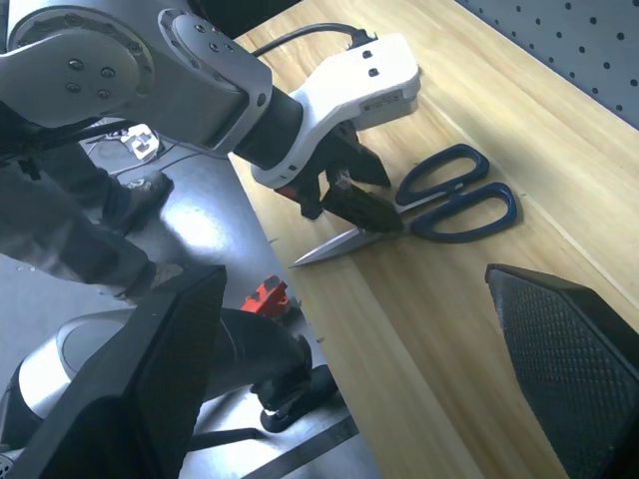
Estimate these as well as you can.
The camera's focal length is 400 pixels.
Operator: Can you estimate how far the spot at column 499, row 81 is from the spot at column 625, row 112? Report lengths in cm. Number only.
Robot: 9.9
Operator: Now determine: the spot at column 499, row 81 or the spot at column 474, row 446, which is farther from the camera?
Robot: spot at column 499, row 81
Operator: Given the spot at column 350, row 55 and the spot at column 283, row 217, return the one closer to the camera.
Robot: spot at column 350, row 55
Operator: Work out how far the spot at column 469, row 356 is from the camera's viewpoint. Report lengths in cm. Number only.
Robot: 24.9
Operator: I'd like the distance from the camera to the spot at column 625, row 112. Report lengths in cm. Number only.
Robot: 28.7
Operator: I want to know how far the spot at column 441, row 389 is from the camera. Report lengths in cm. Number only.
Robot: 24.5
